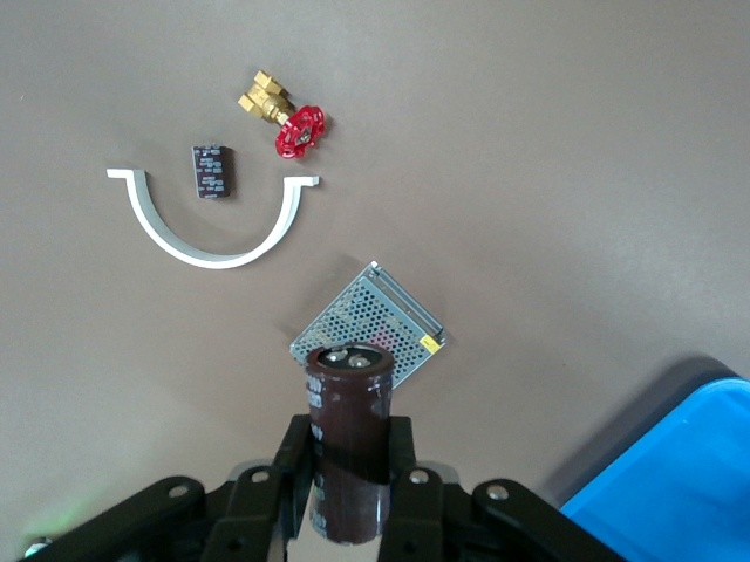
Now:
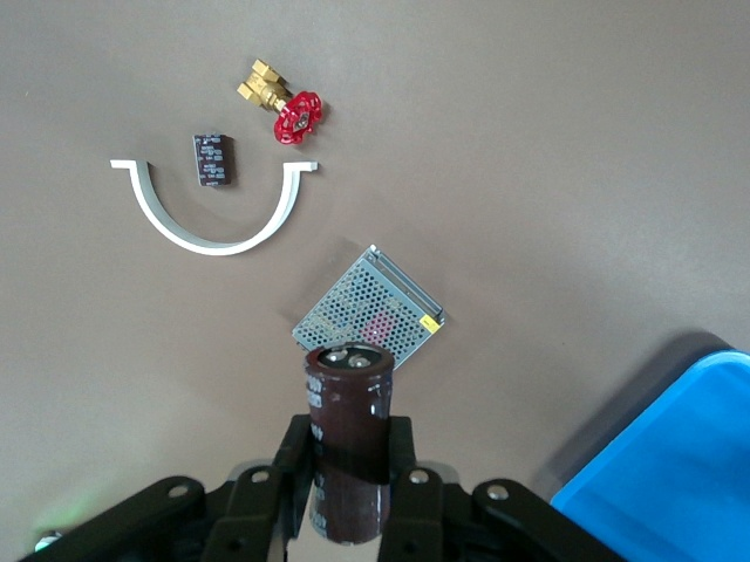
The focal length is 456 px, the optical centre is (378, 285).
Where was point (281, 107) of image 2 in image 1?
[283, 121]
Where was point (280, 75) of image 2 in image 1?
[283, 87]
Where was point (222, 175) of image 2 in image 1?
[221, 187]
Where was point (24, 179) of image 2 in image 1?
[18, 185]
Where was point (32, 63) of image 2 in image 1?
[27, 68]
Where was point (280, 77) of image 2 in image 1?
[283, 89]
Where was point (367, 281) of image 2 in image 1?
[367, 300]
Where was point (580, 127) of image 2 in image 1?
[589, 148]
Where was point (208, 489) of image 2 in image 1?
on the gripper
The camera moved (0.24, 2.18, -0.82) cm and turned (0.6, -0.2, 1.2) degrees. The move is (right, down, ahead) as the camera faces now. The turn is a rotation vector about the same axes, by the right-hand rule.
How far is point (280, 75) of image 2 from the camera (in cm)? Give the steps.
Match in image 1: (283, 87)
Lens distortion: small
Corrected for the turn = (283, 87) rotated by (-0.6, 0.2, -1.2) degrees = (281, 95)
Parallax in y = 95 - 75 = 20 px
Pixels from centre = 95 - 285 = -190 px
Depth = (focal length × move down - pixels from centre × move ahead) / parallax = (456 × 2.18 - (-190) × (-0.82)) / 20 = (994.08 - 155.8) / 20 = 838.28 / 20 = 41.9 cm
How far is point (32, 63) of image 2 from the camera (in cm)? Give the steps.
Match in image 1: (27, 68)
Lens distortion: small
Corrected for the turn = (27, 68) rotated by (-0.6, 0.2, -1.2) degrees = (27, 82)
Parallax in y = 82 - 63 = 19 px
Pixels from centre = 82 - 285 = -203 px
Depth = (focal length × move down - pixels from centre × move ahead) / parallax = (456 × 2.18 - (-203) × (-0.82)) / 19 = (994.08 - 166.46) / 19 = 827.62 / 19 = 43.6 cm
